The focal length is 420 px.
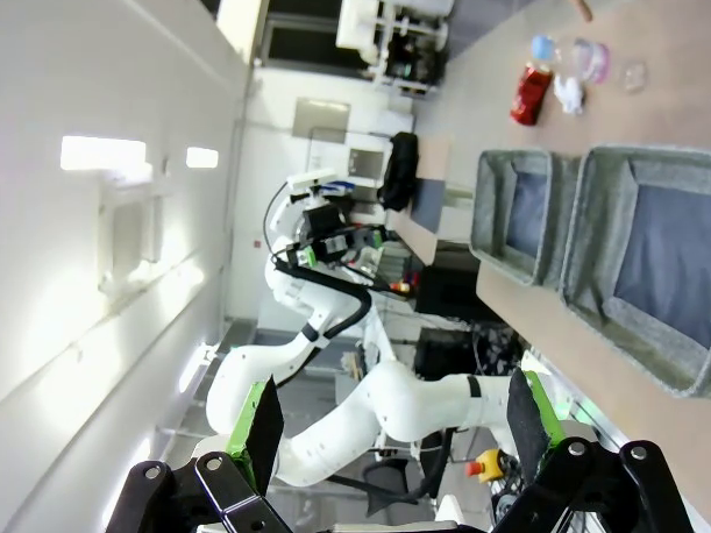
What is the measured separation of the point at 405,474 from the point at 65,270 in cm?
245.2

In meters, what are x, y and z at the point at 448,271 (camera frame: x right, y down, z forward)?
(0.433, 0.024, 1.962)

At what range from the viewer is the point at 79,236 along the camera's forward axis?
2.068 meters

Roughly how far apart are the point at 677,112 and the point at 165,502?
0.592 m

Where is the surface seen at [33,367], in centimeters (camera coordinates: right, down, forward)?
(-159.8, 48.8, 164.6)

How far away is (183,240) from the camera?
3.772 m

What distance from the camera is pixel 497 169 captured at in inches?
33.41

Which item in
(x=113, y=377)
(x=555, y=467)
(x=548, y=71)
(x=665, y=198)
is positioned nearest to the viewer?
(x=555, y=467)

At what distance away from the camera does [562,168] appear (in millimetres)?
578

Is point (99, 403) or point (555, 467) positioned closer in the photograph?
point (555, 467)

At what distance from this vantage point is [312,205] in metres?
0.698

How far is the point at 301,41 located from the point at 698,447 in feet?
18.179

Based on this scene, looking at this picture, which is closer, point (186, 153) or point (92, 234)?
point (92, 234)

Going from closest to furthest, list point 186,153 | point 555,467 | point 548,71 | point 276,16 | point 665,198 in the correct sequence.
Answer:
point 555,467 < point 665,198 < point 548,71 < point 186,153 < point 276,16

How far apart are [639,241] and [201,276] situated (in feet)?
14.310

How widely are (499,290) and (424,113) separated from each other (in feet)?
15.202

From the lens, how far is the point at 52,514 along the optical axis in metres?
1.656

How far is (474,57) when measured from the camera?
338.7 centimetres

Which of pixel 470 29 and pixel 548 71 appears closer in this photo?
pixel 548 71

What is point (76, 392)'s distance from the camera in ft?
6.673

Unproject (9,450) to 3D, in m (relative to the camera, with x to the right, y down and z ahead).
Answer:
(-1.626, 0.852, 1.383)

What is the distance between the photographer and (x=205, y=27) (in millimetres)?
3340

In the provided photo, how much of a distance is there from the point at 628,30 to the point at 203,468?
705mm
